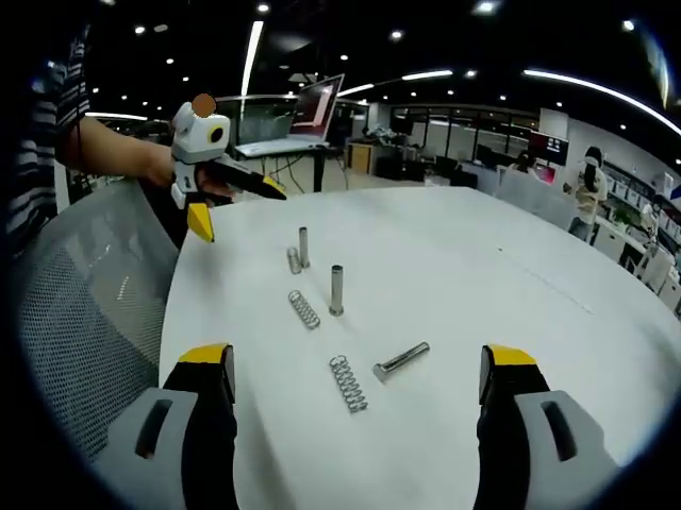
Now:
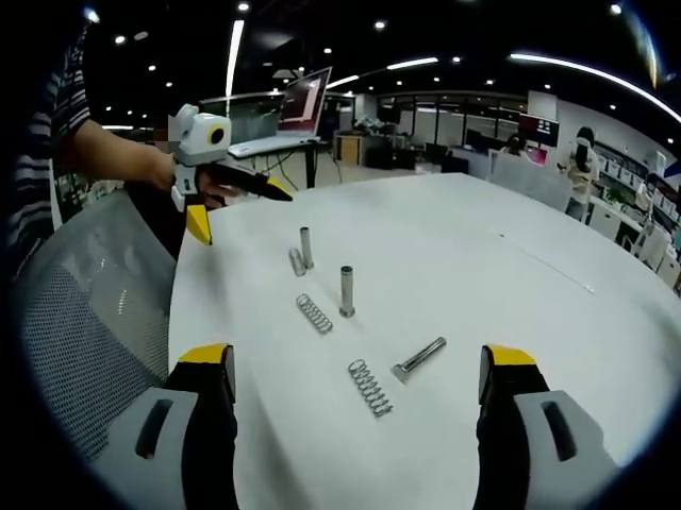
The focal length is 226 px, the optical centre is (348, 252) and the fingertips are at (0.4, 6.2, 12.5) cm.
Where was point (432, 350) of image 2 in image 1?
[415, 354]
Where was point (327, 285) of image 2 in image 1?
[320, 284]
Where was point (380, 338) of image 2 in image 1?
[366, 337]
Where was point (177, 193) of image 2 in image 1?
[177, 191]
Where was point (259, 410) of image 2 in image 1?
[251, 407]
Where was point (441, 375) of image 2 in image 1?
[422, 378]
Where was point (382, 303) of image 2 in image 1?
[371, 305]
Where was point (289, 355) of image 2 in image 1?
[277, 347]
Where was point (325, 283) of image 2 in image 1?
[319, 282]
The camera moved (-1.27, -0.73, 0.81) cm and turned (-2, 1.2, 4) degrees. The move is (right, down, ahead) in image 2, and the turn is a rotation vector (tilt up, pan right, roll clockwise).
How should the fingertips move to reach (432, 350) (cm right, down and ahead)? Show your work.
Match in image 1: (415, 354)
Lens distortion: too large to triangulate
Depth ≈ 18.4 cm
Right of the camera ≈ 7.8 cm
Down from the camera ≈ 9.1 cm
Offset = (right, down, depth) − fingertips = (7.8, 9.1, 18.4) − (0.4, 6.2, 12.5) = (7.4, 2.9, 5.9) cm
Between the fingers? no
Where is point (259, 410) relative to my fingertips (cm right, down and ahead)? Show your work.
Match in image 1: (251, 407)
Lens distortion: too large to triangulate
Depth ≈ 13.6 cm
Right of the camera ≈ -7.1 cm
Down from the camera ≈ 12.6 cm
Offset = (right, down, depth) − fingertips = (-7.1, 12.6, 13.6) − (0.4, 6.2, 12.5) = (-7.5, 6.4, 1.1) cm
Between the fingers? no
